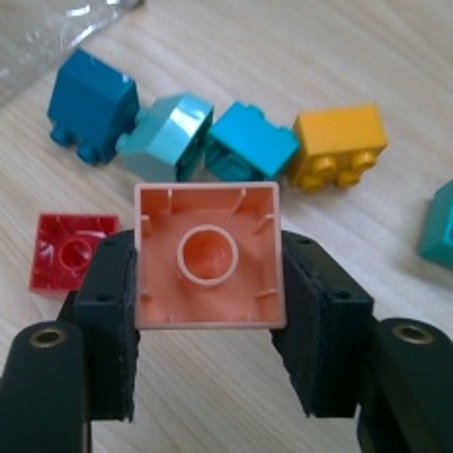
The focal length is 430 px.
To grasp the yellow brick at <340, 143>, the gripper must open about 3 cm.
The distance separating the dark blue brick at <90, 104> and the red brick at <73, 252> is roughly 6 cm.
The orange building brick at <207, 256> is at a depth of 10 cm.
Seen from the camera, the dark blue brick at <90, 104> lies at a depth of 18 cm.
